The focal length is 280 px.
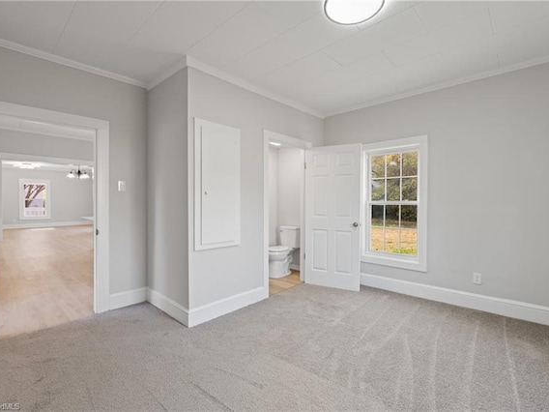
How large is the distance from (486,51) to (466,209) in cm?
162

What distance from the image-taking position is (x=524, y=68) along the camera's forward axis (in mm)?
2757

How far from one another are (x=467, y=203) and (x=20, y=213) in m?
15.4

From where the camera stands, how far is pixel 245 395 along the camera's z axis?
5.94 ft

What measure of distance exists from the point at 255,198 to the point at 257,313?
4.36ft

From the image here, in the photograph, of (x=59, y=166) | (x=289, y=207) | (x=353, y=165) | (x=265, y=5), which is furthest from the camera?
(x=59, y=166)

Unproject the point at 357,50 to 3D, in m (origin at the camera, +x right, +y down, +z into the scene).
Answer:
(0.77, -1.44, 2.60)

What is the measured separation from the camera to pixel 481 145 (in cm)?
304

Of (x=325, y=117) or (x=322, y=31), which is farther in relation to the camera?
(x=325, y=117)

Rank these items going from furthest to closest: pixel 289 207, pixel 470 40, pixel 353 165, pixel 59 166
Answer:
1. pixel 59 166
2. pixel 289 207
3. pixel 353 165
4. pixel 470 40

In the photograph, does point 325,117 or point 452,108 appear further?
point 325,117

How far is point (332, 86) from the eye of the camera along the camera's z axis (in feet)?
11.3

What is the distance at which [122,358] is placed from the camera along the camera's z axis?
227 cm

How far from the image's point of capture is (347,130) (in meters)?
4.23

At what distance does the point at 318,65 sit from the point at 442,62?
125 cm

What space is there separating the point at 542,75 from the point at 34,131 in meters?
7.87

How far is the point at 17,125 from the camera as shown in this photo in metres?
5.25

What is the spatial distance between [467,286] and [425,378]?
1.75 metres

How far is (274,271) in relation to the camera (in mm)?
4549

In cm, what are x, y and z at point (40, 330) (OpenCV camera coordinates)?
(-219, 117, 277)

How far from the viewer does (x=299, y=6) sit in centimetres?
201

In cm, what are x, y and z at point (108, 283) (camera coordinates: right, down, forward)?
(-183, 86, 324)

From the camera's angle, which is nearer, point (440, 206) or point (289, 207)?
point (440, 206)
